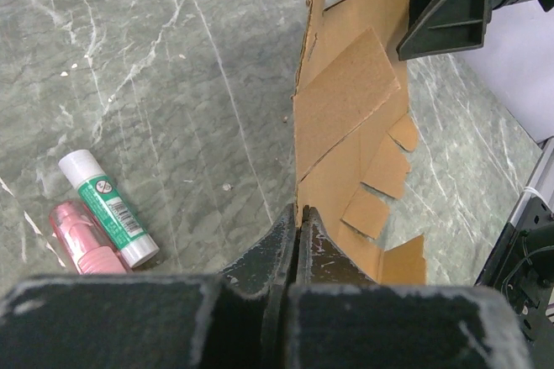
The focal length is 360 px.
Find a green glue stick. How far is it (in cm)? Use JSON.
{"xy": [85, 175], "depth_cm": 22.5}
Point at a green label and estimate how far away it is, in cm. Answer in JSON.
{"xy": [100, 196], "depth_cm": 22.4}
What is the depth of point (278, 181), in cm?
31.5
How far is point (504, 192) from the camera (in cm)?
47.8
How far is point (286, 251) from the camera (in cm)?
9.4
